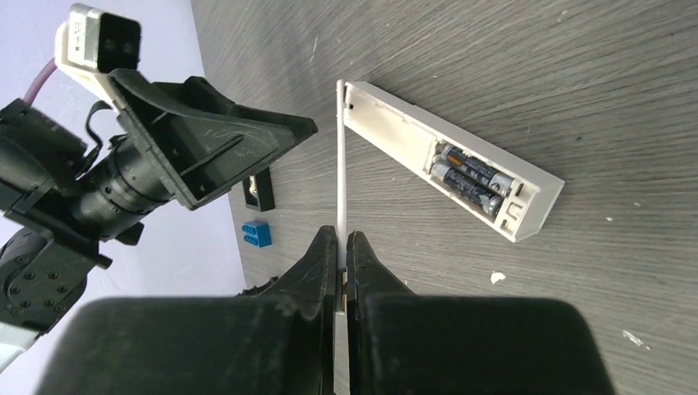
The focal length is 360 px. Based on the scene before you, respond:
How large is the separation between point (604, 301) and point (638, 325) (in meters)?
0.014

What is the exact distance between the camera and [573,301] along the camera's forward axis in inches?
6.49

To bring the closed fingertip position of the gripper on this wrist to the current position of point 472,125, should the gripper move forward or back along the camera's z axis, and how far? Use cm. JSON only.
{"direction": "forward", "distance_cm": 4.4}

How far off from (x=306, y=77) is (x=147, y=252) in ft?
1.756

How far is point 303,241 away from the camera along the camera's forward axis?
41.7 cm

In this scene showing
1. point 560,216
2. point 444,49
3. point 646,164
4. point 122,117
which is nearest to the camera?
point 646,164

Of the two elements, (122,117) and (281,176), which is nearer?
(122,117)

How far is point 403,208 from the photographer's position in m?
0.255

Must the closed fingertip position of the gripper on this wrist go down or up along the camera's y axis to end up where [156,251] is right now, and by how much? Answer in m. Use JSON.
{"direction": "down", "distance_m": 0.086}

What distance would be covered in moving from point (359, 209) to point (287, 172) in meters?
0.148

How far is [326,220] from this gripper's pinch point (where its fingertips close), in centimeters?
21.0

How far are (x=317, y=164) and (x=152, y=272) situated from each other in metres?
0.517

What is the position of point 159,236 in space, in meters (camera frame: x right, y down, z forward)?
(-0.375, 0.074, 0.692)

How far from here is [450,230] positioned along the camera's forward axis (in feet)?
0.726

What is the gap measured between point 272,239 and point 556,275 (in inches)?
15.87

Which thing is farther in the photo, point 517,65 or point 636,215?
point 517,65

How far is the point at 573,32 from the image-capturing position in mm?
144

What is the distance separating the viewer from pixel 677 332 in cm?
13.4

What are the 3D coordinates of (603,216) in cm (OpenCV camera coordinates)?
(10.6, 0.8, 14.8)

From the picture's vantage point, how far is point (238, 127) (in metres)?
0.239

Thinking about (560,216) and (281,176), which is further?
(281,176)

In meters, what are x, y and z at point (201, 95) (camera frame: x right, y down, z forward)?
(-0.127, -0.088, 0.301)

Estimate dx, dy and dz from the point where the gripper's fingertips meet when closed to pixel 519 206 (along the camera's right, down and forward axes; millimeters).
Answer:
(76, -13, 4)

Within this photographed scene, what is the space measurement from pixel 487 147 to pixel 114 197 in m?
0.273

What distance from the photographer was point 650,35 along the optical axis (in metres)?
0.124

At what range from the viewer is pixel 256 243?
51.0 centimetres

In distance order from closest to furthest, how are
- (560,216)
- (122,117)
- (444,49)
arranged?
(560,216), (444,49), (122,117)
